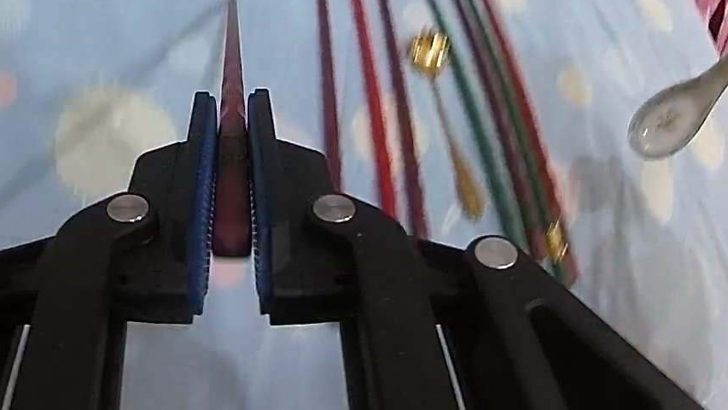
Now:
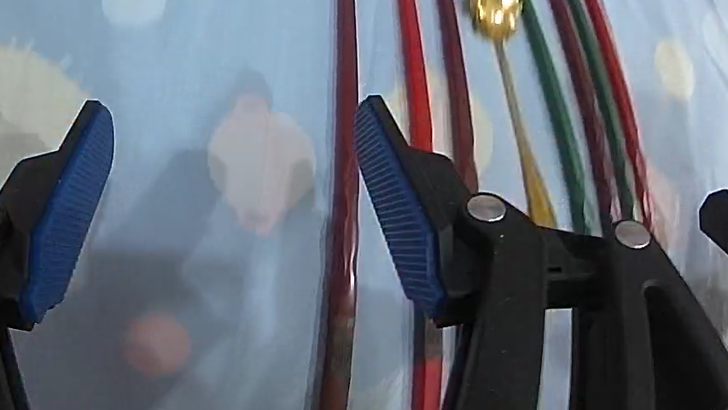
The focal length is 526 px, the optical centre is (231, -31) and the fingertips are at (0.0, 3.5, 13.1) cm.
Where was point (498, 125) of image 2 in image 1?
[433, 132]
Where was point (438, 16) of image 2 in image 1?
[388, 62]
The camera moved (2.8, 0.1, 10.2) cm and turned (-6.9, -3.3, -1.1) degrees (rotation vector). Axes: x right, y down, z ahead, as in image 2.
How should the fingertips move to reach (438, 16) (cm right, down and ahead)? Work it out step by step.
Match in image 1: (388, 62)
Lens distortion: too large to triangulate
Estimated depth ≈ 19.7 cm
Right of the camera ≈ 8.2 cm
Down from the camera ≈ 1.9 cm
Offset = (right, down, depth) − fingertips = (8.2, 1.9, 19.7) − (0.0, 3.5, 13.1) = (8.2, -1.6, 6.6) cm
Between the fingers? no
